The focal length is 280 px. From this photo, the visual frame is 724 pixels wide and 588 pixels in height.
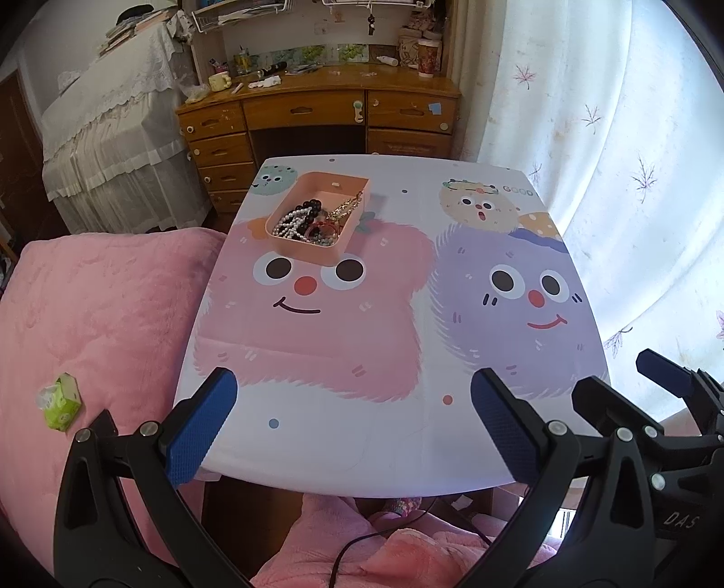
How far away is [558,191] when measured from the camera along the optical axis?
1.526ft

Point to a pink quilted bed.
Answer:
(100, 317)

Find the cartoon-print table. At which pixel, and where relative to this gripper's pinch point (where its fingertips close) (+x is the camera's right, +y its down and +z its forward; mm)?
(385,430), offset (37, 141, 171)

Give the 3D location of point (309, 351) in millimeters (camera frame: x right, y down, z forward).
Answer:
(-60, 89, 361)

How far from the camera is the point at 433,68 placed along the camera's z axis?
2.889 feet

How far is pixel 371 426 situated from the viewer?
30.4cm

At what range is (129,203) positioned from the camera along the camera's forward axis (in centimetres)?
118.6

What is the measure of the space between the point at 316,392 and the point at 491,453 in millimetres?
240

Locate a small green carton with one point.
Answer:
(61, 400)

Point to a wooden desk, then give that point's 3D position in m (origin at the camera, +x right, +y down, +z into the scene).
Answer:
(317, 109), at (-0.145, -0.677, 0.917)

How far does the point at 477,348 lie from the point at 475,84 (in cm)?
87.9

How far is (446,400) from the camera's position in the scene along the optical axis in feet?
1.041

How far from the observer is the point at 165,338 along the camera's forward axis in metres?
0.541

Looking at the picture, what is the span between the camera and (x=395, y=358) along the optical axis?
13.91 inches

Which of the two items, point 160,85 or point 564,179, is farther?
point 160,85

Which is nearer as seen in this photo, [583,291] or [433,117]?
[583,291]

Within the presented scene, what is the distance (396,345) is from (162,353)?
53.3 cm

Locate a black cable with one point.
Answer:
[352,542]

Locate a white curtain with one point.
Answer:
(611, 158)

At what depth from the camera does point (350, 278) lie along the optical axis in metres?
0.424

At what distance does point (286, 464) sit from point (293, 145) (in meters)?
1.304

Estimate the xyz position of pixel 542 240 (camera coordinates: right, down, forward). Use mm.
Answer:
(377, -88, 465)

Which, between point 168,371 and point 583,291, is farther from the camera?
point 168,371
